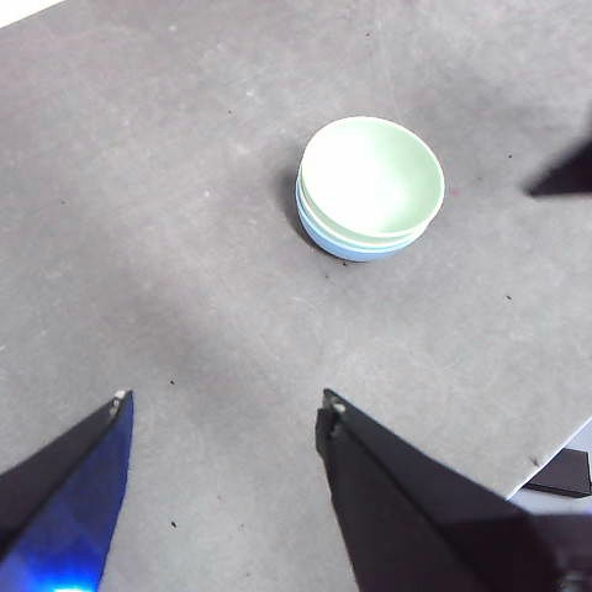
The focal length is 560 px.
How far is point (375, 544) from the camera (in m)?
0.10
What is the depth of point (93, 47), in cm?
72.3
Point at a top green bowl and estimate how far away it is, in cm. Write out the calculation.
Pixel: (371, 178)
Edge pixels: (300, 178), (443, 178)
Size in pixels = 443 - 300 = 143 px
Real size ≈ 15.0 cm
Distance = focal length * real size / size in pixels = 560 * 15.0 / 143 = 58.7 cm
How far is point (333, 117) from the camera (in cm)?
67.9
